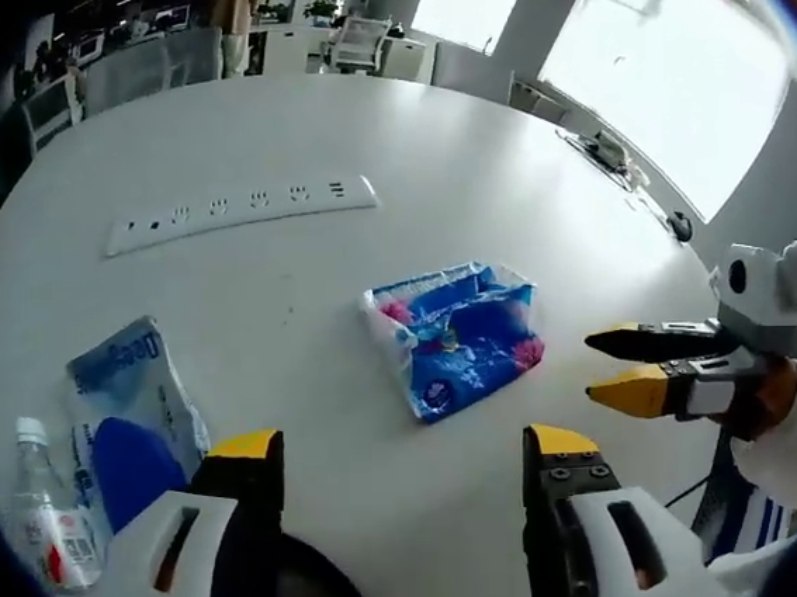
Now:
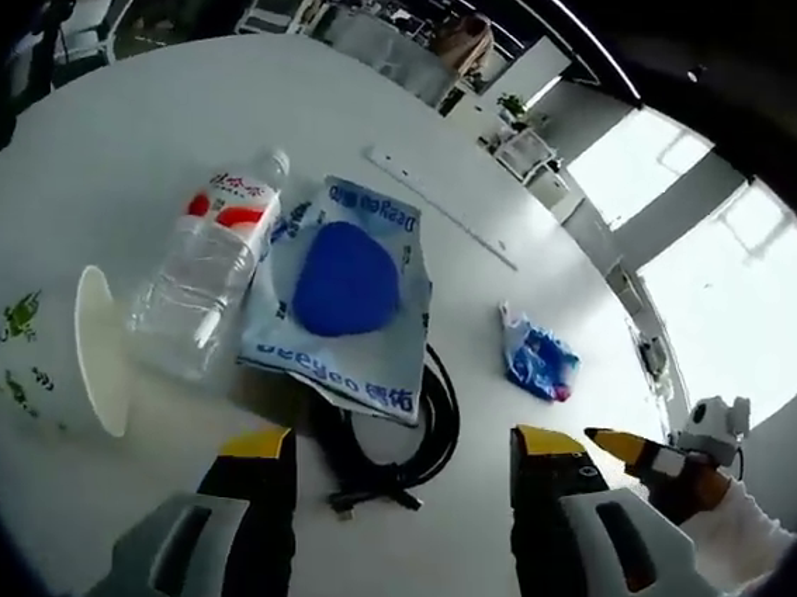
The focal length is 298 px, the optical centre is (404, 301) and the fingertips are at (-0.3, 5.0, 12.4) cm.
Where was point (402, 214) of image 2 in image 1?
[136, 342]
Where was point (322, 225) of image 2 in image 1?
[93, 441]
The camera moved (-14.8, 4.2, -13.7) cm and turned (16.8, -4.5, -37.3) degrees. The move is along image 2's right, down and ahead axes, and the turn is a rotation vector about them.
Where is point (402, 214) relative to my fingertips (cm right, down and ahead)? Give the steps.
Same point in image 1: (136, 342)
Lens distortion: too large to triangulate
Depth ≈ 27.8 cm
Right of the camera ≈ -0.1 cm
Down from the camera ≈ -8.4 cm
From the fingertips = (right, down, depth) − fingertips = (-0.1, -8.4, 27.8) − (-0.3, 5.0, 12.4) = (0.2, -13.4, 15.4) cm
Between the fingers? no
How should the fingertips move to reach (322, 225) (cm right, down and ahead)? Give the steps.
Same point in image 1: (93, 441)
Lens distortion: too large to triangulate
Depth ≈ 23.3 cm
Right of the camera ≈ -6.7 cm
Down from the camera ≈ -6.3 cm
From the fingertips = (right, down, depth) − fingertips = (-6.7, -6.3, 23.3) − (-0.3, 5.0, 12.4) = (-6.4, -11.3, 10.9) cm
Between the fingers? no
